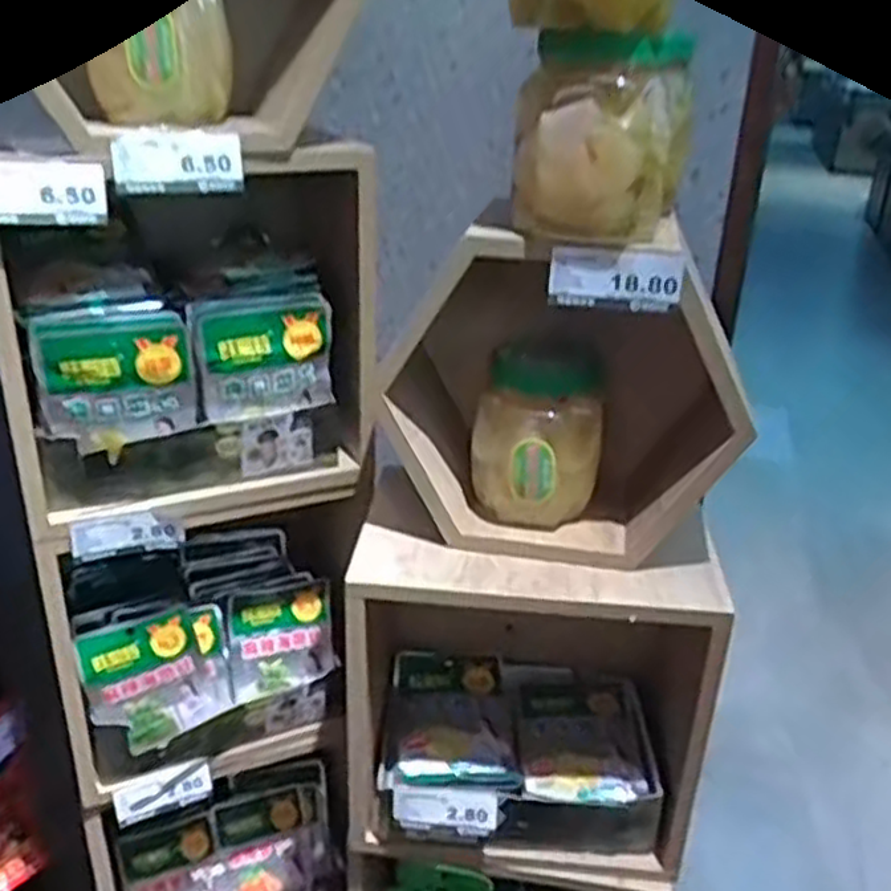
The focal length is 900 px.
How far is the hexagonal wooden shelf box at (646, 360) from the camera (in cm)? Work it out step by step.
Opposite edges: (377, 418), (753, 418)
True size ≈ 29.5 cm
Size in pixels = 753 − 377 = 376 px
Distance from the camera = focal length × true size ÷ size in pixels = 900 × 29.5 ÷ 376 = 70.6 cm
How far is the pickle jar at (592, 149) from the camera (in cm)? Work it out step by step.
Opposite edges: (603, 30), (603, 243)
True size ≈ 14.6 cm
Size in pixels = 243 − 30 = 213 px
Distance from the camera = focal length × true size ÷ size in pixels = 900 × 14.6 ÷ 213 = 61.7 cm
